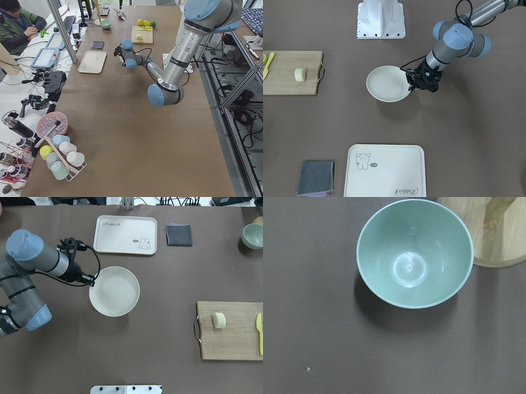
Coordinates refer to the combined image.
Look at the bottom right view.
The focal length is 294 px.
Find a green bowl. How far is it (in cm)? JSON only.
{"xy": [414, 252], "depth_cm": 39.0}
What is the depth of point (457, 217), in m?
0.345
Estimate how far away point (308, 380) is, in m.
0.385
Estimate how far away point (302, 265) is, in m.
0.409
